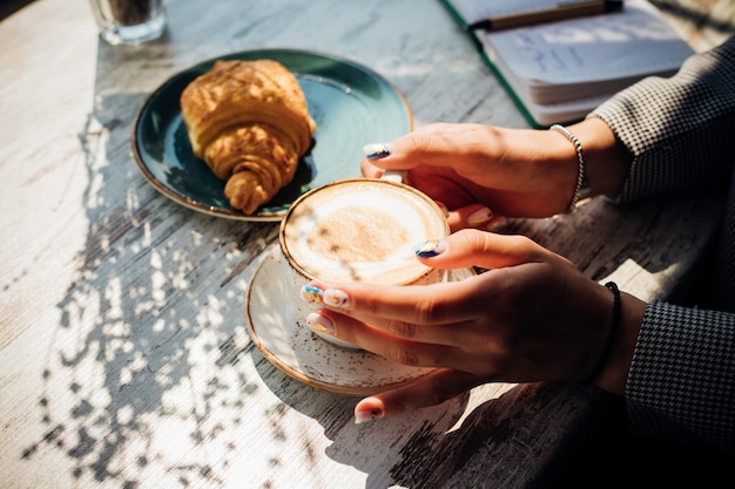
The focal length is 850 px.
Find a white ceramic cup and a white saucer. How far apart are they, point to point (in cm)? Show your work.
White ceramic cup: at (357, 238), depth: about 49.7 cm
White saucer: at (314, 350), depth: about 49.2 cm
Offset across the image: about 6.9 cm
Depth offset = 49.7 - 49.2 = 0.5 cm
Distance = sqrt(offset across the image^2 + depth offset^2) = sqrt(6.9^2 + 0.5^2) = 6.9 cm
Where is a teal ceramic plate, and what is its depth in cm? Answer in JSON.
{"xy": [335, 136], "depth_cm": 64.4}
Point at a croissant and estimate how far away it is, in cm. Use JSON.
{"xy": [248, 128], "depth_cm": 62.3}
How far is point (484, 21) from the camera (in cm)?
72.8
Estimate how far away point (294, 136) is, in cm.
61.8
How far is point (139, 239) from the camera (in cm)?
58.3
